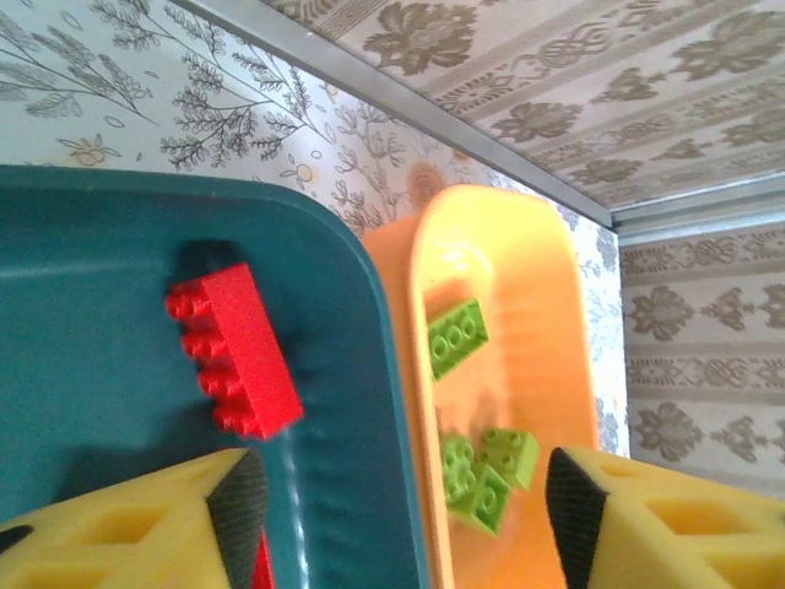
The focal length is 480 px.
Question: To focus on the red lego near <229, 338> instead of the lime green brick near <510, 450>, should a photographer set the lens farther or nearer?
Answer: nearer

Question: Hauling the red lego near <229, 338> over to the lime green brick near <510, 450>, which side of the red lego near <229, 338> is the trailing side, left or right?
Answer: left

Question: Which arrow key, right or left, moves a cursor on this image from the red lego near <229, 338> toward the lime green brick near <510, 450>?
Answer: right

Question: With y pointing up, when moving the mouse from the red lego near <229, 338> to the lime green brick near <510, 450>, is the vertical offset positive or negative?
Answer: negative

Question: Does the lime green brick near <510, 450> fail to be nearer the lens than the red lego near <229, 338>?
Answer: yes

